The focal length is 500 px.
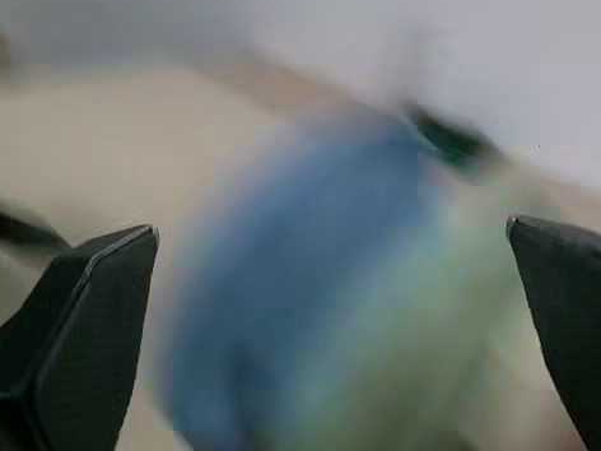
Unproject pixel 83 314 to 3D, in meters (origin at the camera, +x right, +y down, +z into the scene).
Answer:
(-0.029, 0.012, 0.068)

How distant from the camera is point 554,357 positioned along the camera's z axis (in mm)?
89

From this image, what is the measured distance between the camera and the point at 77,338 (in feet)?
0.216

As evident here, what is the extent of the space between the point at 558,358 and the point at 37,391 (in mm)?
80

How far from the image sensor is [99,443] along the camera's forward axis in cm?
7.3

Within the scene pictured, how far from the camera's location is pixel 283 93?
0.834 meters

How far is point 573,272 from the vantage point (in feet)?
0.266

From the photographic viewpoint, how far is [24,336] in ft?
0.205

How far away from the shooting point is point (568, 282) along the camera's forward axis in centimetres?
8.3

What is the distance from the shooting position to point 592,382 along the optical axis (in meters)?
0.078

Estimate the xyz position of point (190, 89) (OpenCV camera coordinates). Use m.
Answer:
(-0.177, -0.218, 0.795)

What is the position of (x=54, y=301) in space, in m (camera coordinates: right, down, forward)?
(-0.033, 0.010, 0.068)

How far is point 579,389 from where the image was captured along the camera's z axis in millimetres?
81
